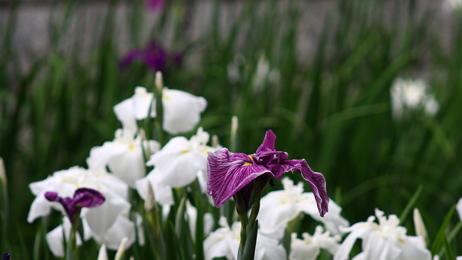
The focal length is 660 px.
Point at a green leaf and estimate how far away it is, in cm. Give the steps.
Position in the image: (442, 232)
Edge pixels: (432, 254), (454, 204)
Size in pixels = sqrt((454 - 432)**2 + (254 - 204)**2) = 55 px
Actual size ~ 8.2 cm
Distance from the camera = focal length * actual size / size in pixels = 660 * 8.2 / 55 = 98.4 cm
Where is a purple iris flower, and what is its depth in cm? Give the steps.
Position in the image: (254, 167)
Edge pixels: (208, 170), (323, 176)
Size in pixels = sqrt((323 - 208)**2 + (176 - 170)**2) = 115 px
Actual size ~ 12.7 cm
Distance from the camera = focal length * actual size / size in pixels = 660 * 12.7 / 115 = 72.9 cm
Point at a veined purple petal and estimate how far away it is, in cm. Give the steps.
Position in the image: (230, 173)
Edge pixels: (207, 188), (253, 160)
Size in pixels = sqrt((253 - 207)**2 + (188 - 160)**2) = 54 px
Actual size ~ 5.8 cm
Distance from the camera = focal length * actual size / size in pixels = 660 * 5.8 / 54 = 70.9 cm
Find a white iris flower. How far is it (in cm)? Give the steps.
Position in the image: (383, 251)
Edge pixels: (340, 246), (431, 255)
Size in pixels = sqrt((431 - 340)**2 + (255 - 246)**2) = 91 px
Actual size ~ 13.1 cm
Distance from the camera = focal length * actual size / size in pixels = 660 * 13.1 / 91 = 95.0 cm
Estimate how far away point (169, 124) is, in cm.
113.4
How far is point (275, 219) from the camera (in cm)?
98.9
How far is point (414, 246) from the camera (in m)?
0.950
